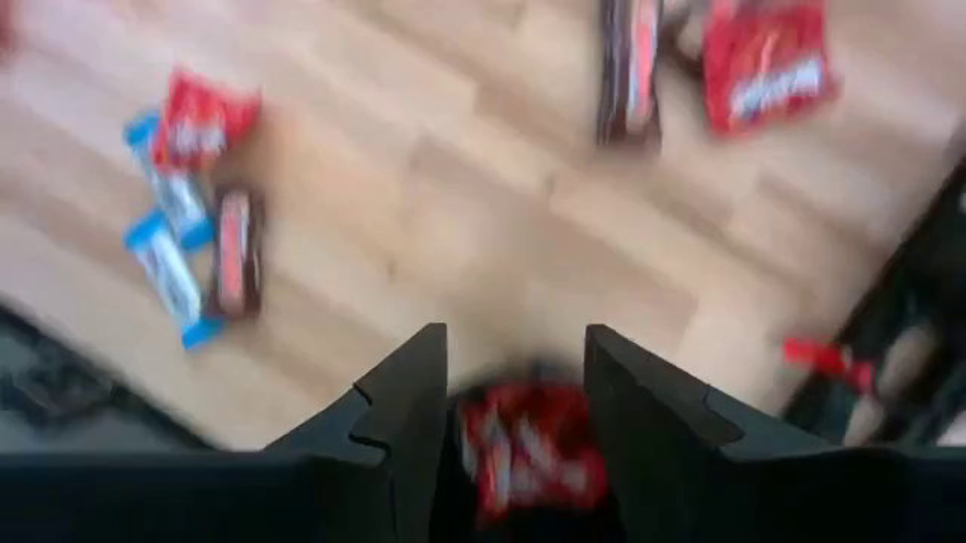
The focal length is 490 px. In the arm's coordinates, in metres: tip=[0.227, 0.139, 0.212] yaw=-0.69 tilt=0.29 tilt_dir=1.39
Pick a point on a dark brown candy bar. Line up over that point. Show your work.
Dark brown candy bar: at (628, 115)
Going straight down, the gripper lands at: (545, 261)
Gap right in the image ≈ 0.049 m
Gap up in the image ≈ 0.090 m
Image right, in the arm's axes = (cos(yaw), sin(yaw)) = (cos(-0.69), sin(-0.69)) = (0.771, -0.637)
Image up, in the arm's axes = (-sin(yaw), cos(yaw)) = (0.637, 0.771)
Move = gap right × image right + gap up × image up = 0.049 × (0.771, -0.637) + 0.090 × (0.637, 0.771) = (0.095, 0.038) m
Goal = tip + move = (0.227, 0.139) + (0.095, 0.038) = (0.322, 0.177) m
Length of the move = √(0.095² + 0.038²) = 0.102 m
Lined up before moving (within 0.02 m)? 0.102 ≥ 0.02, so no
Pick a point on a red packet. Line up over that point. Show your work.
Red packet: at (209, 118)
Going straight down, the gripper lands at: (545, 261)
Gap right in the image ≈ -0.225 m
Gap up in the image ≈ 0.095 m
Image right, in the arm's axes = (cos(yaw), sin(yaw)) = (cos(-0.69), sin(-0.69)) = (0.771, -0.637)
Image up, in the arm's axes = (-sin(yaw), cos(yaw)) = (0.637, 0.771)
Move = gap right × image right + gap up × image up = -0.225 × (0.771, -0.637) + 0.095 × (0.637, 0.771) = (-0.113, 0.217) m
Goal = tip + move = (0.227, 0.139) + (-0.113, 0.217) = (0.114, 0.356) m
Length of the move = √((-0.113)² + 0.217²) = 0.245 m
Lined up before moving (within 0.02 m)? 0.245 ≥ 0.02, so no
